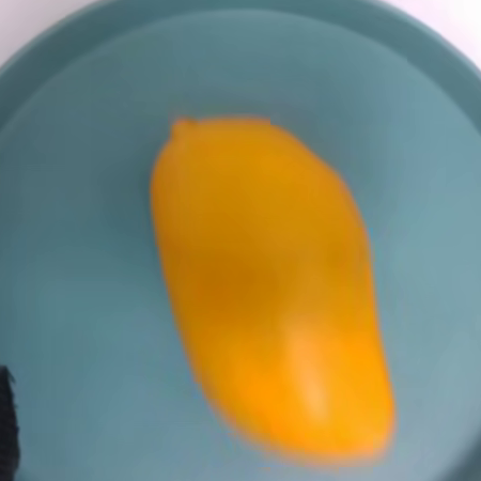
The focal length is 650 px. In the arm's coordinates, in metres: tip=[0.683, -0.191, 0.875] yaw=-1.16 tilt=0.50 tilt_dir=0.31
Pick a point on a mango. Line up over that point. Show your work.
Mango: at (268, 284)
Spot straight below the gripper: (260, 374)
Offset right in the image ≈ 0.002 m
Offset up in the image ≈ 0.025 m
Image right, in the arm's axes = (cos(yaw), sin(yaw)) = (cos(-1.16), sin(-1.16)) = (0.399, -0.917)
Image up, in the arm's axes = (-sin(yaw), cos(yaw)) = (0.917, 0.399)
Move = offset right * image right + offset up * image up = 0.002 * (0.399, -0.917) + 0.025 * (0.917, 0.399) = (0.024, 0.008) m
New position = tip + move = (0.683, -0.191) + (0.024, 0.008) = (0.707, -0.183) m
Distance to move = sqrt(0.024^2 + 0.008^2) = 0.025 m
Lined up before the move (within 0.02 m)? 0.025 >= 0.02, so no
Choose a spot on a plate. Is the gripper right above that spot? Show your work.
Plate: at (463, 202)
Spot straight below the gripper: (260, 374)
Offset right in the image ≈ 0.080 m
Offset up in the image ≈ 0.059 m
Image right, in the arm's axes = (cos(yaw), sin(yaw)) = (cos(-1.16), sin(-1.16)) = (0.399, -0.917)
Image up, in the arm's axes = (-sin(yaw), cos(yaw)) = (0.917, 0.399)
Move = offset right * image right + offset up * image up = 0.080 * (0.399, -0.917) + 0.059 * (0.917, 0.399) = (0.086, -0.050) m
New position = tip + move = (0.683, -0.191) + (0.086, -0.050) = (0.769, -0.241) m
Distance to move = sqrt(0.086^2 + (-0.050)^2) = 0.099 m
Lined up (within 0.02 m)? 0.099 >= 0.02, so no
